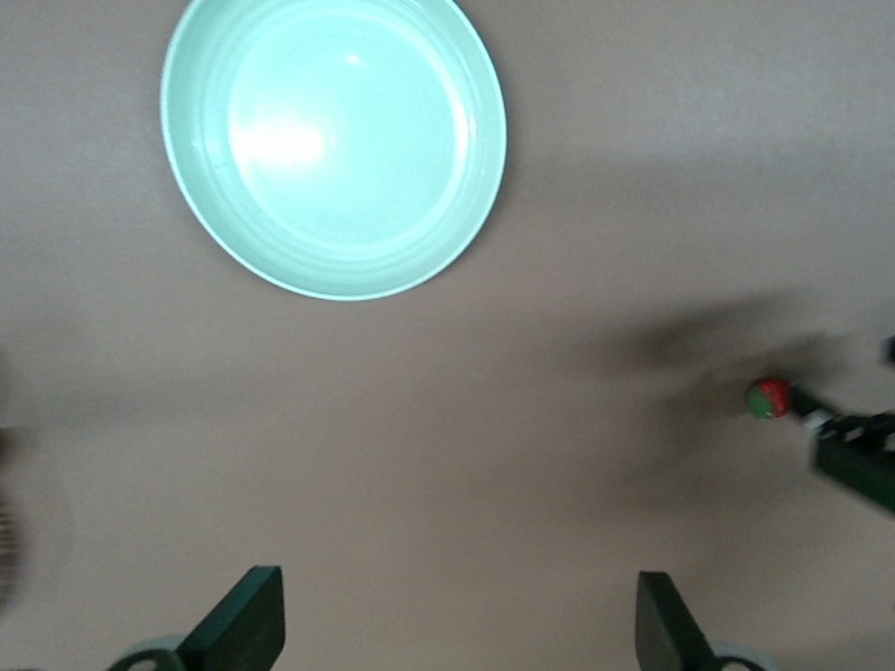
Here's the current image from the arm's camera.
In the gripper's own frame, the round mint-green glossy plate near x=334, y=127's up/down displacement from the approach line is 7.8 inches up.
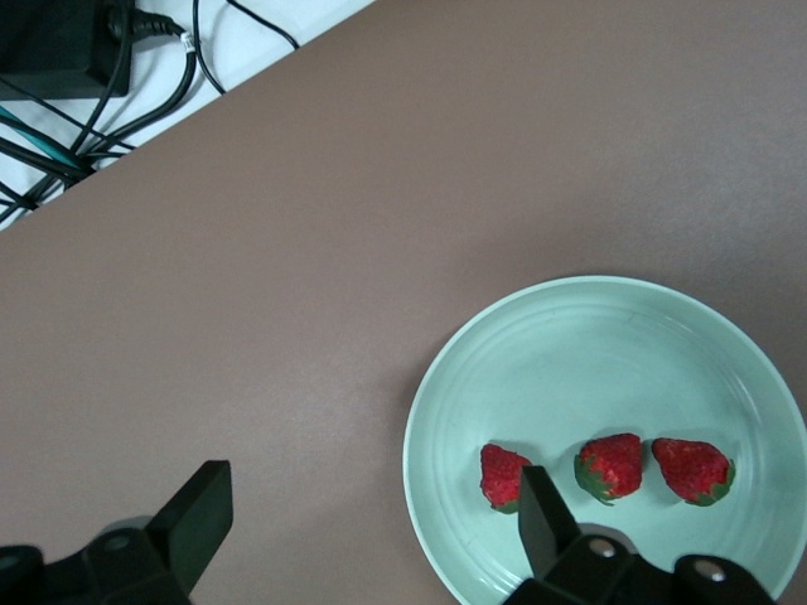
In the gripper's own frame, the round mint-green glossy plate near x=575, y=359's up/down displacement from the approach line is 0.9 inches up.
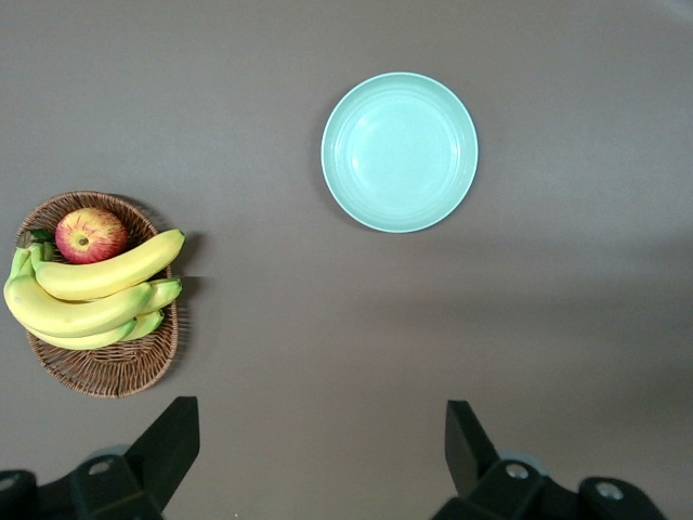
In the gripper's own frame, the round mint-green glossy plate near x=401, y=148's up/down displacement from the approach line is 7.0 inches up.
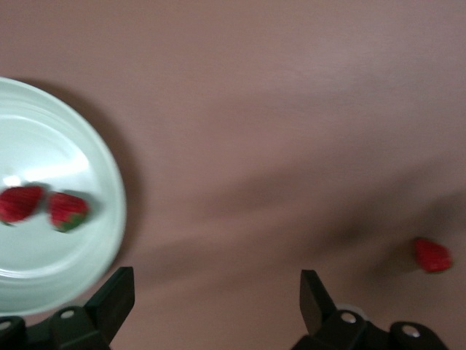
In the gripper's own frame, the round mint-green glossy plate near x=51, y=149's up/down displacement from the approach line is 3.2 inches up.
